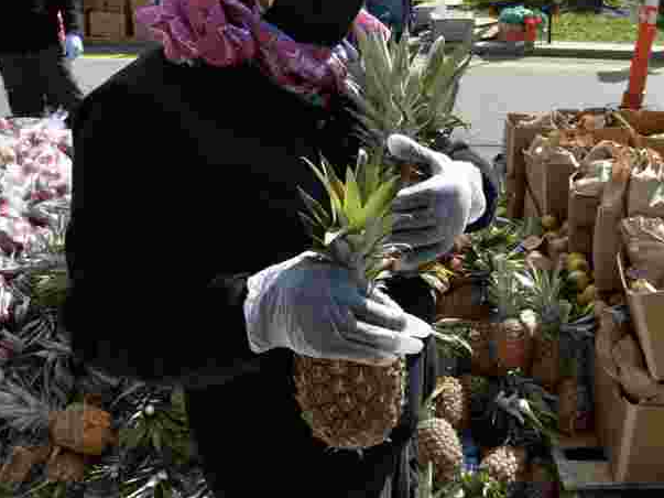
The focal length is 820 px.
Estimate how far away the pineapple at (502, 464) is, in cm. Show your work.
Edge pixels: (479, 464), (525, 464)
Physical size ≈ 16.8 cm
Apparent size = 525 - 479 = 46 px
Depth = focal length · physical size / apparent size = 820 · 16.8 / 46 = 299.5 cm
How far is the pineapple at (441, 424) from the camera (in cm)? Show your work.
Edge pixels: (442, 376), (442, 485)
Physical size ≈ 39.3 cm
Apparent size = 485 - 376 = 109 px
Depth = focal length · physical size / apparent size = 820 · 39.3 / 109 = 295.7 cm
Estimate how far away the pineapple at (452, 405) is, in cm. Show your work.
Edge pixels: (455, 377), (455, 428)
Physical size ≈ 19.9 cm
Apparent size = 428 - 377 = 51 px
Depth = focal length · physical size / apparent size = 820 · 19.9 / 51 = 320.0 cm
